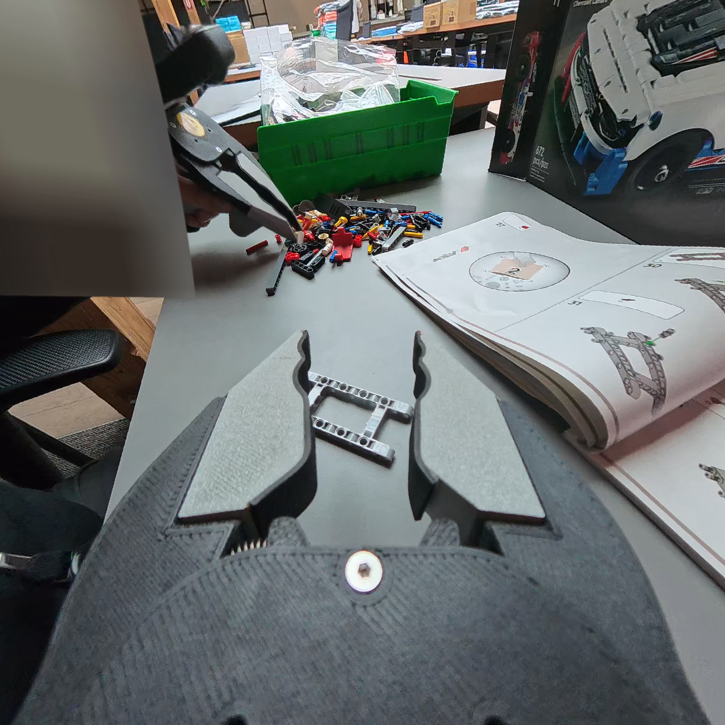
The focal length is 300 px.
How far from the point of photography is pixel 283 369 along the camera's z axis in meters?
0.105

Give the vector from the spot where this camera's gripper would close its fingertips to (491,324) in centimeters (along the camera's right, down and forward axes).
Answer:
(9.6, -1.4, 7.4)

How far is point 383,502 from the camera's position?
6.62 inches

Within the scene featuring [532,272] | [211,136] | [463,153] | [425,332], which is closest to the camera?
[425,332]

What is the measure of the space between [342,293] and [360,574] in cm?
27.5

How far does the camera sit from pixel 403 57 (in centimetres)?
355.3

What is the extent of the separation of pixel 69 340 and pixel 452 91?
0.577m

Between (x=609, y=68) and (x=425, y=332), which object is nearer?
(x=425, y=332)

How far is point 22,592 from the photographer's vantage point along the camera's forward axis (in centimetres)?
18.4

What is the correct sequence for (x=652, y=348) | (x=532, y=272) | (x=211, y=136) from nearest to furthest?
1. (x=652, y=348)
2. (x=532, y=272)
3. (x=211, y=136)

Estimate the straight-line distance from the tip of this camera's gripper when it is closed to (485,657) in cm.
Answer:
12.5

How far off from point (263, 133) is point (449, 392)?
0.472 m

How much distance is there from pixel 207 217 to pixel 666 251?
44.4cm

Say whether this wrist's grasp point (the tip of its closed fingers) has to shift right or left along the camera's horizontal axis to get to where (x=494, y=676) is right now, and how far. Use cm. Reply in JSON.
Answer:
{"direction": "right", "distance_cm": 1.8}

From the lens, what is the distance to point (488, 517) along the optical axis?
0.062m

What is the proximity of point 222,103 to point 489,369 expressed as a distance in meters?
1.021

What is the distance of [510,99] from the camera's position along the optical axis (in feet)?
1.355

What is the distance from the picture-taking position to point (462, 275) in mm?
297

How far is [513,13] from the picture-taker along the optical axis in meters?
2.203

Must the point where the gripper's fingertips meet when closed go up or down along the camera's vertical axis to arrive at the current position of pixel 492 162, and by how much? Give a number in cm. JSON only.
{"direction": "up", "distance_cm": 29.8}

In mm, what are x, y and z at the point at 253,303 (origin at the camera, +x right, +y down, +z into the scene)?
(-112, -61, 312)

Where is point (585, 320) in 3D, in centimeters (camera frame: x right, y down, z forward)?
(14.5, -2.7, 19.8)

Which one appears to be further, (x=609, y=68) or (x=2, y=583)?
(x=609, y=68)

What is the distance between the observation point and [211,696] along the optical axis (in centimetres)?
3.8

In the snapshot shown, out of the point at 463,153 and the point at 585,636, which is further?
the point at 463,153

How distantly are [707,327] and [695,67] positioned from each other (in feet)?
0.763

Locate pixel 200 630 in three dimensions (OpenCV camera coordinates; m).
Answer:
(-0.023, 0.038, 0.043)
